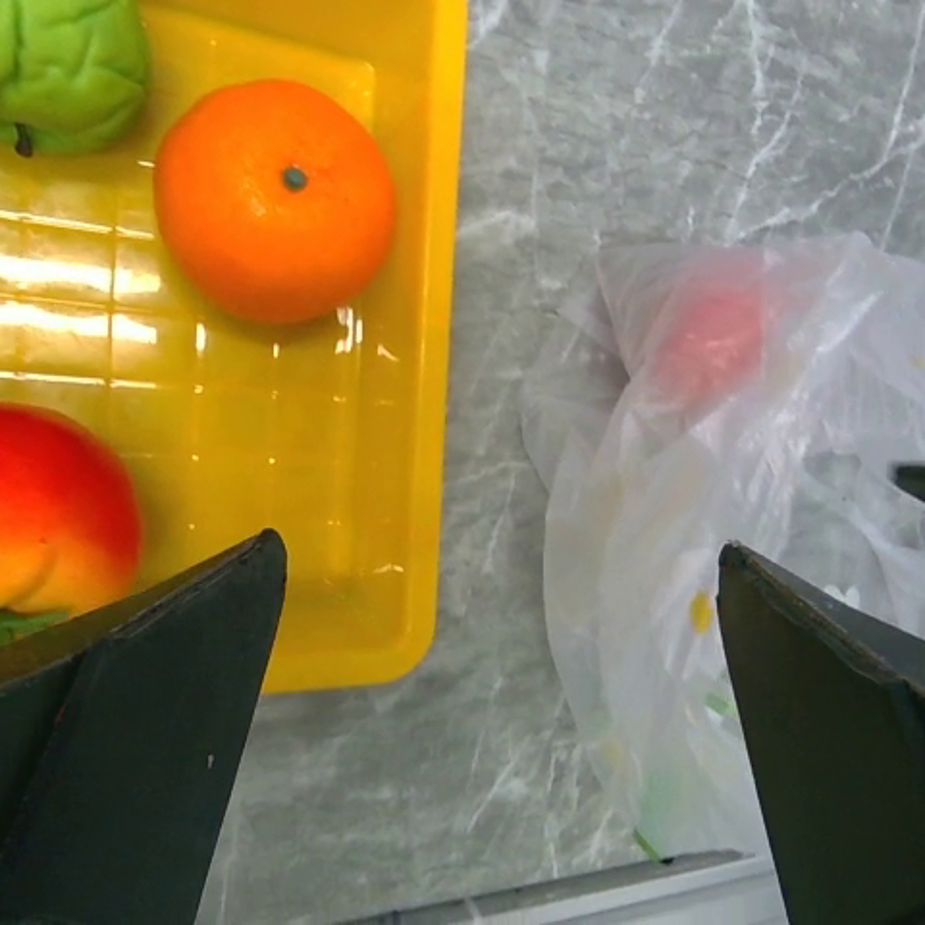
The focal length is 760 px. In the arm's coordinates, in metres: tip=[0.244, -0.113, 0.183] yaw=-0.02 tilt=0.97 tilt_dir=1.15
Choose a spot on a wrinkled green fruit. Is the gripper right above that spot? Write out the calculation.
Wrinkled green fruit: pixel (27, 68)
Where the gripper would land: (308, 502)
Error right in the picture ≈ -0.088 m
Error up in the picture ≈ 0.123 m
Picture right, in the arm's axes = (cos(yaw), sin(yaw)) = (cos(-0.02), sin(-0.02)) = (1.000, -0.020)
Picture up, in the arm's axes = (-sin(yaw), cos(yaw)) = (0.020, 1.000)
Move = error right × picture right + error up × picture up = -0.088 × (1.000, -0.020) + 0.123 × (0.020, 1.000) = (-0.086, 0.125) m
Target = tip + move = (0.244, -0.113) + (-0.086, 0.125) = (0.158, 0.012) m
Length of the move = √((-0.086)² + 0.125²) = 0.152 m
Lined up (within 0.02 m)? 0.152 ≥ 0.02, so no
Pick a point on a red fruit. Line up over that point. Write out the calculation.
Red fruit: pixel (12, 511)
Where the gripper would land: (308, 502)
Error right in the picture ≈ -0.091 m
Error up in the picture ≈ 0.004 m
Picture right, in the arm's axes = (cos(yaw), sin(yaw)) = (cos(-0.02), sin(-0.02)) = (1.000, -0.020)
Picture up, in the arm's axes = (-sin(yaw), cos(yaw)) = (0.020, 1.000)
Move = error right × picture right + error up × picture up = -0.091 × (1.000, -0.020) + 0.004 × (0.020, 1.000) = (-0.091, 0.006) m
Target = tip + move = (0.244, -0.113) + (-0.091, 0.006) = (0.153, -0.107) m
Length of the move = √((-0.091)² + 0.006²) = 0.091 m
Lined up to begin with (within 0.02 m)? 0.091 ≥ 0.02, so no
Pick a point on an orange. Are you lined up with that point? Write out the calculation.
Orange: pixel (276, 199)
Where the gripper would land: (308, 502)
Error right in the picture ≈ -0.026 m
Error up in the picture ≈ 0.095 m
Picture right, in the arm's axes = (cos(yaw), sin(yaw)) = (cos(-0.02), sin(-0.02)) = (1.000, -0.020)
Picture up, in the arm's axes = (-sin(yaw), cos(yaw)) = (0.020, 1.000)
Move = error right × picture right + error up × picture up = -0.026 × (1.000, -0.020) + 0.095 × (0.020, 1.000) = (-0.024, 0.096) m
Target = tip + move = (0.244, -0.113) + (-0.024, 0.096) = (0.220, -0.017) m
Length of the move = √((-0.024)² + 0.096²) = 0.099 m
Lined up (within 0.02 m)? 0.099 ≥ 0.02, so no
